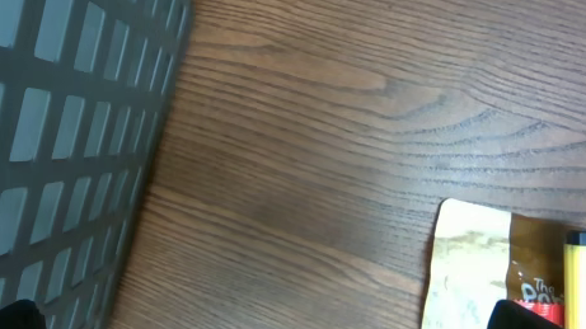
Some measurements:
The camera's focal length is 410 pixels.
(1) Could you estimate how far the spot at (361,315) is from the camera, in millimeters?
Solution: approx. 288 millimetres
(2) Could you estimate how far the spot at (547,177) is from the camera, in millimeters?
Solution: approx. 275 millimetres
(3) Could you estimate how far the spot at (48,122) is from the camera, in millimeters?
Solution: approx. 141 millimetres
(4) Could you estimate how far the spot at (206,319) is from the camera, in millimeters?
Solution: approx. 300 millimetres
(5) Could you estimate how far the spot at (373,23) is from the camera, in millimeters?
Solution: approx. 283 millimetres
